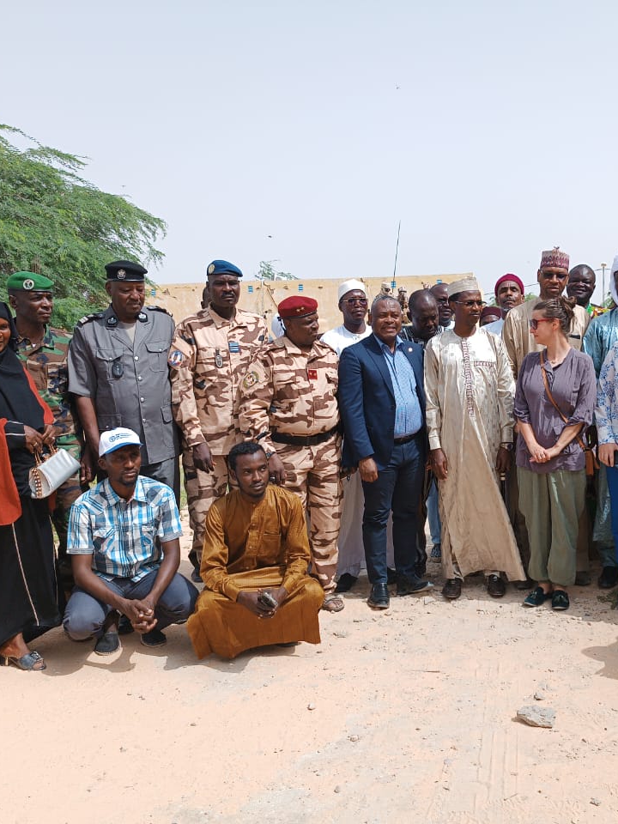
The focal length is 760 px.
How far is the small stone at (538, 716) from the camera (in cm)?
339.1
